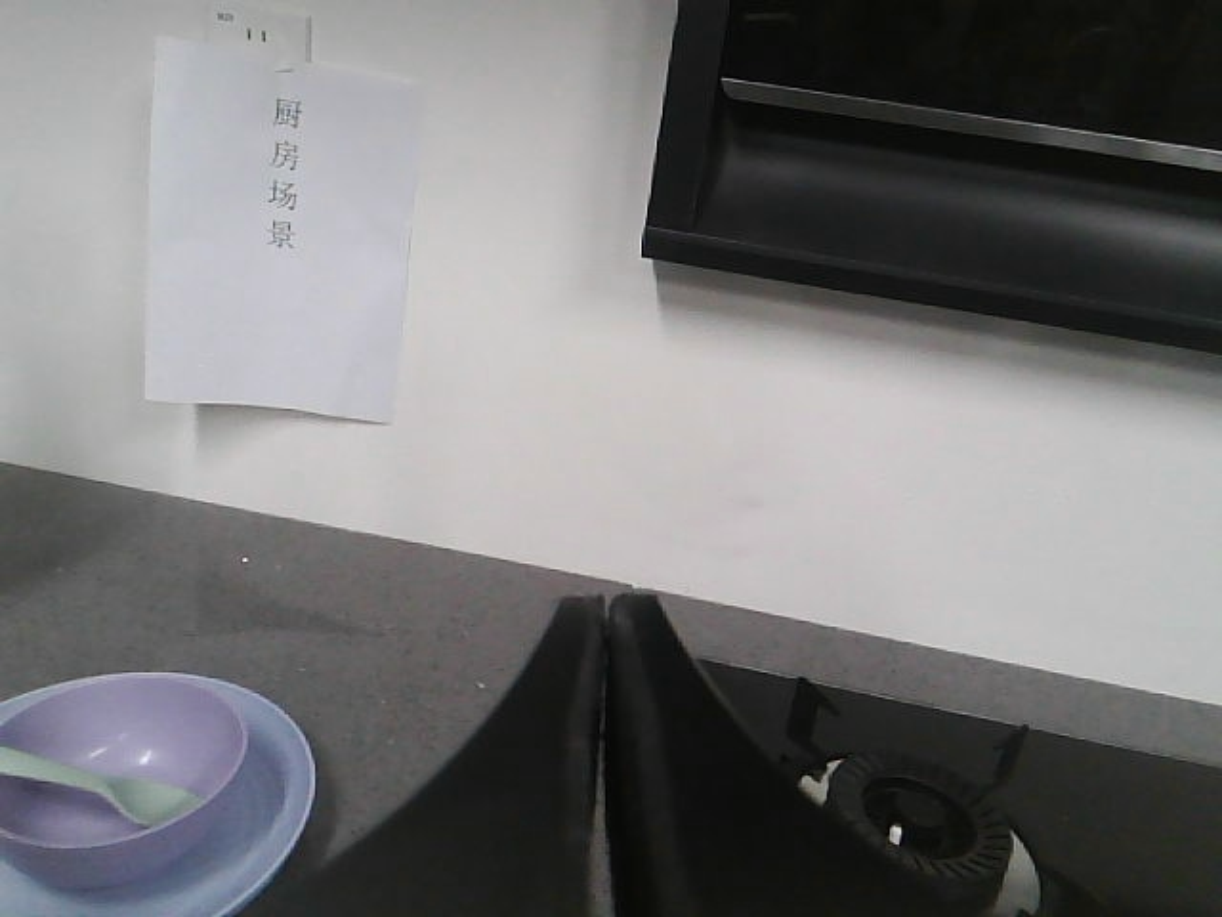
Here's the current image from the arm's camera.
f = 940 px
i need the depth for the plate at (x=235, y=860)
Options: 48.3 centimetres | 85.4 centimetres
48.3 centimetres
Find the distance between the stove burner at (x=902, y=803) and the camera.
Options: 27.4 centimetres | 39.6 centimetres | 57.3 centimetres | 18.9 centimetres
57.3 centimetres
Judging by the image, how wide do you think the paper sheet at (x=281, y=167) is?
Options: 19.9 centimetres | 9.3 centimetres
19.9 centimetres
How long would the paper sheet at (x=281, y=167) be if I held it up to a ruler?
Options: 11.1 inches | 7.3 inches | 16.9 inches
11.1 inches
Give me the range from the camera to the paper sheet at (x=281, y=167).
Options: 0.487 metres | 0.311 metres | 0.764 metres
0.764 metres
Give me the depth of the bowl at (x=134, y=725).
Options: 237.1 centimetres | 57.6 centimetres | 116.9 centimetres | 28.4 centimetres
57.6 centimetres
